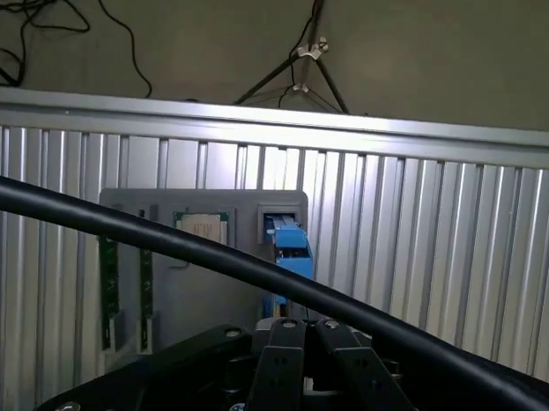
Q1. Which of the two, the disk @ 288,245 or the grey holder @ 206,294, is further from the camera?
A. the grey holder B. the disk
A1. A

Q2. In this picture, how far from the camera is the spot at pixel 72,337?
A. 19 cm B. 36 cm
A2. B

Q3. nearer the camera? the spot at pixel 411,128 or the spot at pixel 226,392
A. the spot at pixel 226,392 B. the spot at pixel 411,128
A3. A

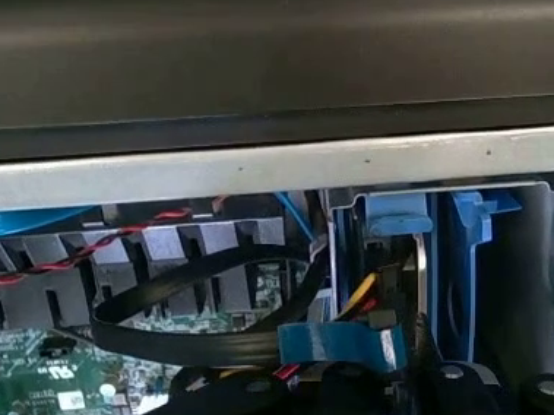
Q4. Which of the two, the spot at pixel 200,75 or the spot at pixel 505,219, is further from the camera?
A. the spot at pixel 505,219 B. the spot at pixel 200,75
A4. A

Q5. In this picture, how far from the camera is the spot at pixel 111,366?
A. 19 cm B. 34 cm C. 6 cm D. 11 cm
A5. B

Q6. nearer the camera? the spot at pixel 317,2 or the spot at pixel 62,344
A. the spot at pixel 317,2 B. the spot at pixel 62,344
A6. A

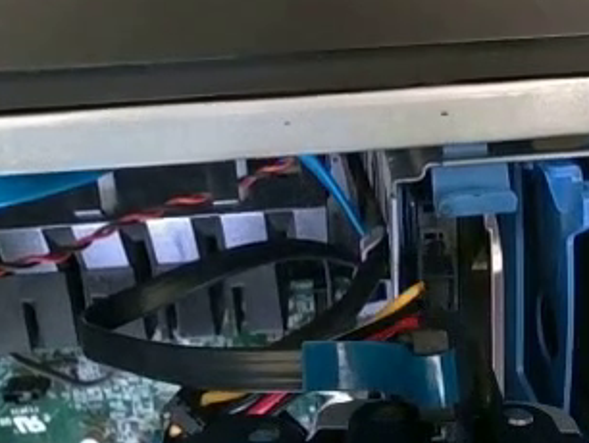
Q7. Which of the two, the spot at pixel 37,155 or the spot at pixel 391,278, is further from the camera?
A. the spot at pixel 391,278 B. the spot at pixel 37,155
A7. A

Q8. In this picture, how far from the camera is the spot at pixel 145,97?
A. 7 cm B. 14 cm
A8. B

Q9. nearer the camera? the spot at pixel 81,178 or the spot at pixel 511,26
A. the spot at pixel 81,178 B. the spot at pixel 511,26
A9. B

